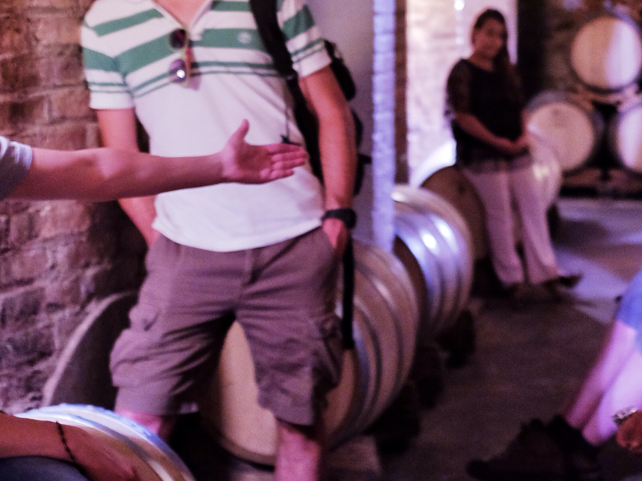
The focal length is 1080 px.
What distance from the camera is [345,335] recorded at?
3.12 m

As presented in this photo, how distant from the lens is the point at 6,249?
3.12 metres

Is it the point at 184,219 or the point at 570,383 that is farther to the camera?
the point at 570,383

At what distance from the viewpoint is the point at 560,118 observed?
9123mm

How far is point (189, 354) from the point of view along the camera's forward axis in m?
2.90

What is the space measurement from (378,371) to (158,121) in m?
1.20

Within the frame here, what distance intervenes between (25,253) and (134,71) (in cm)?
68

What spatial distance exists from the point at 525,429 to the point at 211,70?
65.8 inches

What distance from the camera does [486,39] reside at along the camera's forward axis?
6.02 m

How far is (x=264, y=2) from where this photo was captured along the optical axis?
279cm

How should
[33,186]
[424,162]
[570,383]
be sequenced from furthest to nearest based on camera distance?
1. [424,162]
2. [570,383]
3. [33,186]

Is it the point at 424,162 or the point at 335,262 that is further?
the point at 424,162

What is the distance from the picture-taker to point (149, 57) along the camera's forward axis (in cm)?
283

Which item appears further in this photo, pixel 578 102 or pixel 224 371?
pixel 578 102

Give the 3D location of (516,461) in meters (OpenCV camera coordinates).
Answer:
(0.65, 0.73, 3.53)

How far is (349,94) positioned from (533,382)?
2216 mm

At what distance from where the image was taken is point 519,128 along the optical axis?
6031 millimetres

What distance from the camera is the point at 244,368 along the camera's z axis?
3275 mm

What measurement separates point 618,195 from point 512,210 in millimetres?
3502

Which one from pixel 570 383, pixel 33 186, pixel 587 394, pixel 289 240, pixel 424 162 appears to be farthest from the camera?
pixel 424 162

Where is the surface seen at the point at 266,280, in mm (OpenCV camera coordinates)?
(-138, 105, 2831)

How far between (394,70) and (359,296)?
1671 millimetres

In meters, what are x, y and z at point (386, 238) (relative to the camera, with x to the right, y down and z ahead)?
(0.27, -0.01, 4.42)
